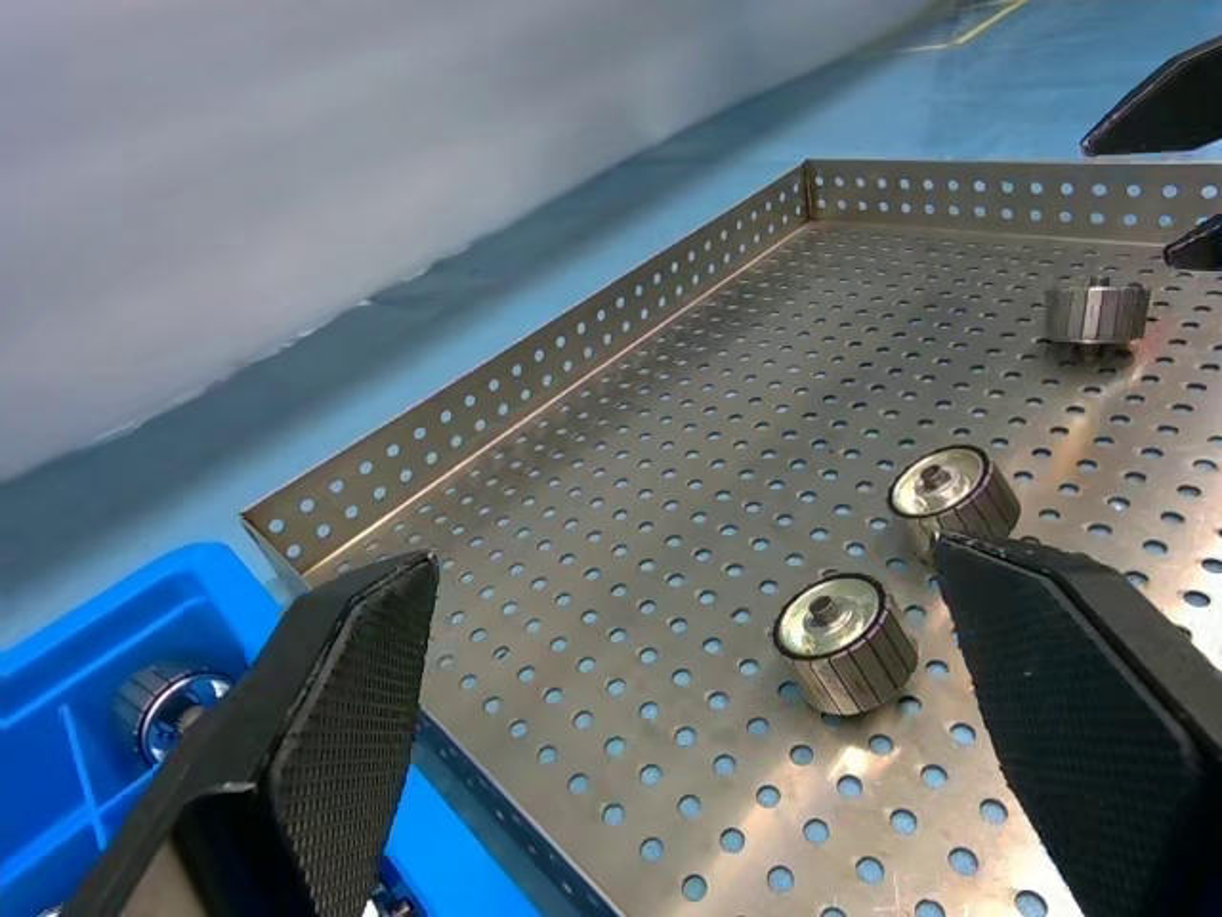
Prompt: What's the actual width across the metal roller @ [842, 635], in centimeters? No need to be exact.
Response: approximately 3 centimeters

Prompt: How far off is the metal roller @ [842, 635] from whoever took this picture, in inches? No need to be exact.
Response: approximately 9 inches

